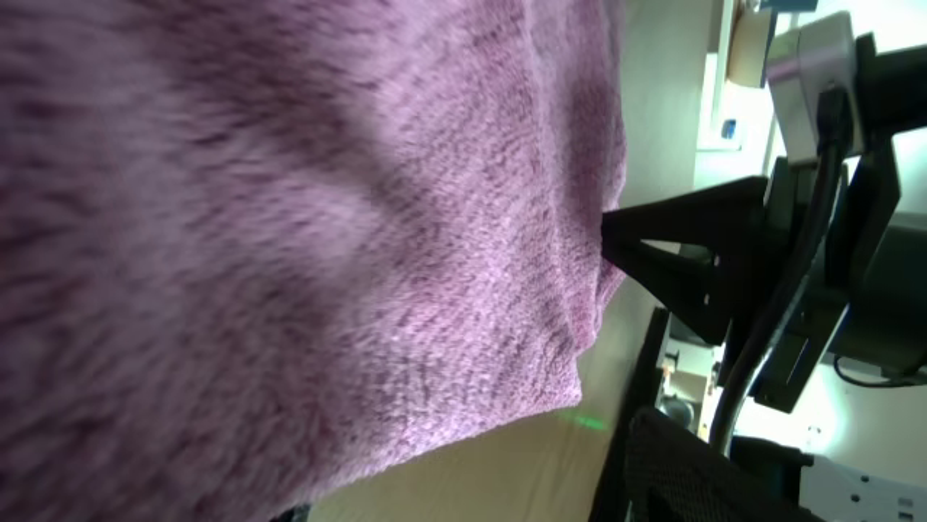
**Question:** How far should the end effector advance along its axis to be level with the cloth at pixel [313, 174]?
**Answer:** It's 15 millimeters.

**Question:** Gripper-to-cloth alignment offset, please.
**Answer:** 28 millimeters to the left and 48 millimeters up, roughly.

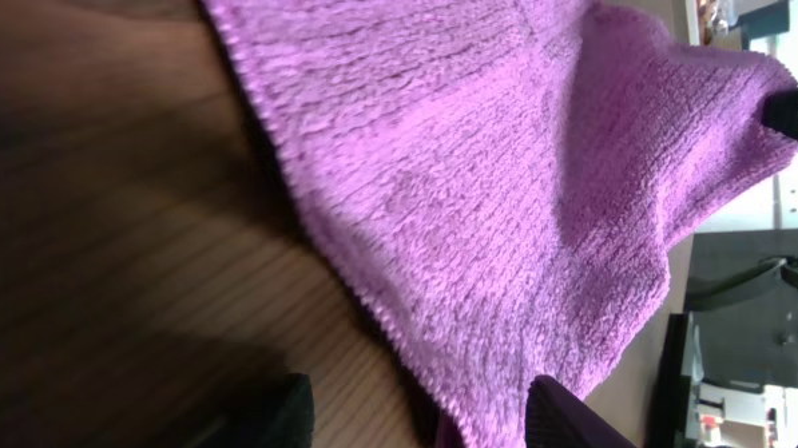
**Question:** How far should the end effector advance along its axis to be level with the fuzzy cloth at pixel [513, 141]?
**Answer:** It's 114 millimeters.

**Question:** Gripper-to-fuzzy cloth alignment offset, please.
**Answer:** 43 millimeters to the right and 29 millimeters up, roughly.

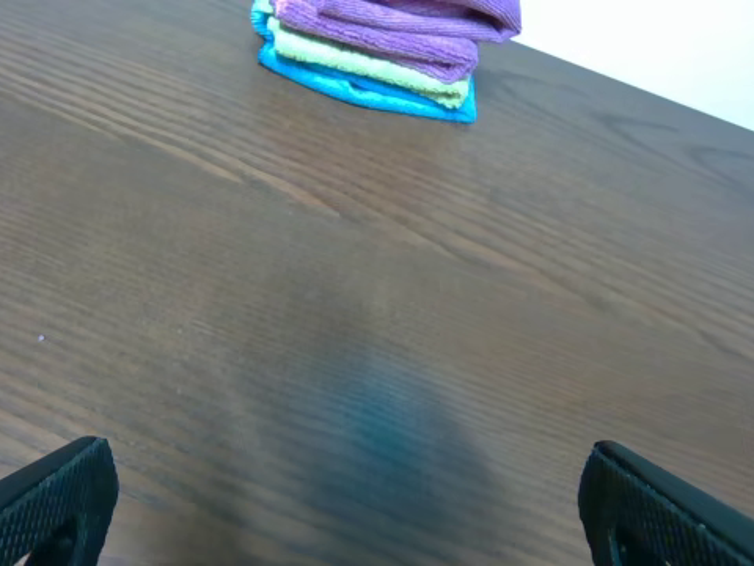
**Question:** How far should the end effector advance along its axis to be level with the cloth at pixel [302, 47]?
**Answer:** It's 326 millimeters.

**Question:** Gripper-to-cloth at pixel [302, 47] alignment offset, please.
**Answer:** 29 millimeters to the left and 63 millimeters up, roughly.

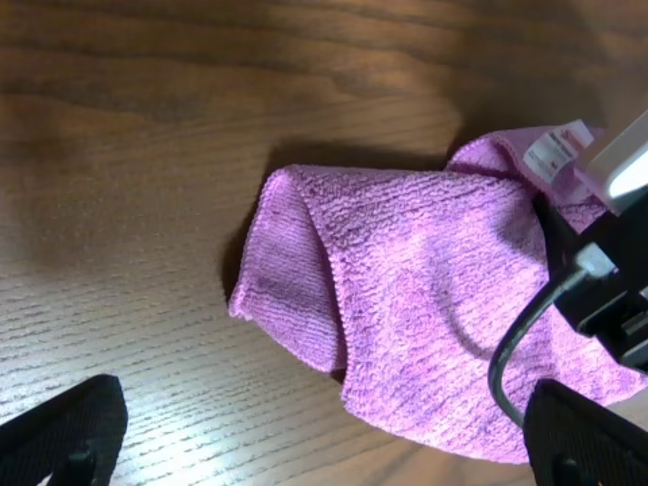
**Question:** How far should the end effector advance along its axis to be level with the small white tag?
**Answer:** It's 140 millimeters.

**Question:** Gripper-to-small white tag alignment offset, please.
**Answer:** 120 millimeters to the right and 25 millimeters up, roughly.

